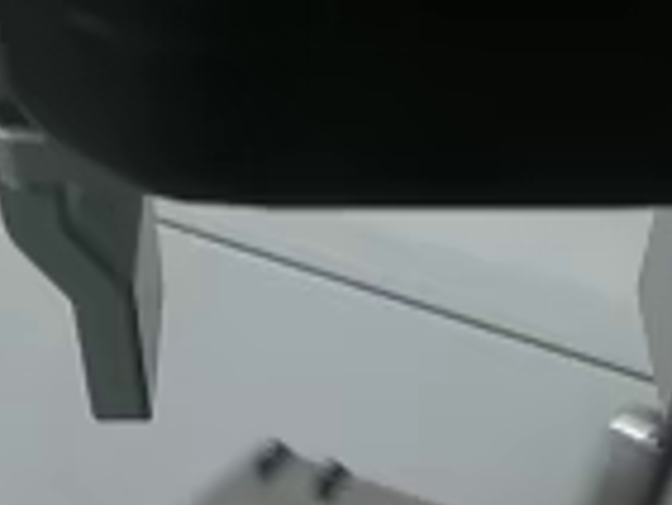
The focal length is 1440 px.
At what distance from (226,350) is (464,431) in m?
0.20

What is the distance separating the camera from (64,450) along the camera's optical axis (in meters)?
1.22

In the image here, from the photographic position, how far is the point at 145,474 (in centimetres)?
120.7

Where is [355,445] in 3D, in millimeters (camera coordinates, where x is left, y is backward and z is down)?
(-16, -1172, 157)

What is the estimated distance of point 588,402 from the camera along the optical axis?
113.6cm

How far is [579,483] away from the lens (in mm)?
1142

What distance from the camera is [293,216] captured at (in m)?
1.23

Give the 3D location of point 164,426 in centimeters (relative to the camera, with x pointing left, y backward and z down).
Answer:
(14.3, -120.0, 14.5)

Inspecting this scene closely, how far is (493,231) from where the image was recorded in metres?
1.38

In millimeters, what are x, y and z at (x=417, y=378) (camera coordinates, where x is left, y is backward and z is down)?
(-65, -1158, 101)

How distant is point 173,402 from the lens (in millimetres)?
1197

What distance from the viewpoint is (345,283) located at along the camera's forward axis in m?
1.17

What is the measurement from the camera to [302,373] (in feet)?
3.85

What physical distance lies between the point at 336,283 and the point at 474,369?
0.428 feet
